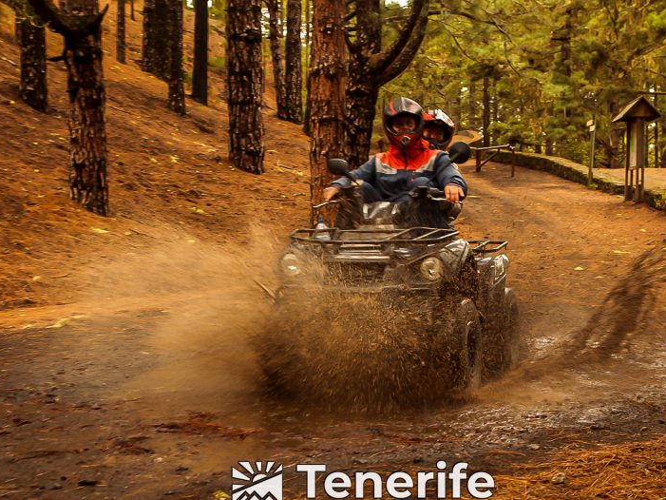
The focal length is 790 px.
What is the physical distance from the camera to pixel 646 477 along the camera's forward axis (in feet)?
13.8

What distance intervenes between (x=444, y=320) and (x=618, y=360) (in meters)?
2.95

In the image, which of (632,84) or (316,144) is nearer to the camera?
(316,144)

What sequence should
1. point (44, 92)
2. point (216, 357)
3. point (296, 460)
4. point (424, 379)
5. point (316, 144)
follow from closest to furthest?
point (296, 460), point (424, 379), point (216, 357), point (316, 144), point (44, 92)

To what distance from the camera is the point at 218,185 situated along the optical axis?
1749 centimetres

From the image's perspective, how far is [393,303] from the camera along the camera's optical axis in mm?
6098

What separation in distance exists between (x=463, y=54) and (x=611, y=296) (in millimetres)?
8909

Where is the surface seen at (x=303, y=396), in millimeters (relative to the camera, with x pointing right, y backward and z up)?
(-228, -6180, -1143)

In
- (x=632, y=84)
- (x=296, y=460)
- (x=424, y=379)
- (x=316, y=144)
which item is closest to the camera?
(x=296, y=460)

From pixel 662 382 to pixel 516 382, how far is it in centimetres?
133

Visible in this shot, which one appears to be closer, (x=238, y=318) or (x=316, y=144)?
(x=238, y=318)

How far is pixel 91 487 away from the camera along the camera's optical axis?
4274mm

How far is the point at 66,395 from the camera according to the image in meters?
6.54

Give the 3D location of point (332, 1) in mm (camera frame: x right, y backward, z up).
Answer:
(-10, -11426, 3562)

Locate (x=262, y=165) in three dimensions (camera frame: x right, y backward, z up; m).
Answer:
(-1.73, -19.68, 2.07)

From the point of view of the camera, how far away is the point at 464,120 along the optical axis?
214 ft

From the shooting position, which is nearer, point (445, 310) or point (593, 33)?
point (445, 310)

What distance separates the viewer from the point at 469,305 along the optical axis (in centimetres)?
667

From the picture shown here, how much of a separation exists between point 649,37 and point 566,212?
32.6 feet

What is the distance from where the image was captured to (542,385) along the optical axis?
704 centimetres

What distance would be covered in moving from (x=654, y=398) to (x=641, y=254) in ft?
29.3

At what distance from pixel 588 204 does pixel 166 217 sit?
1241 cm

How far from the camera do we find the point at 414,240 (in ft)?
21.2
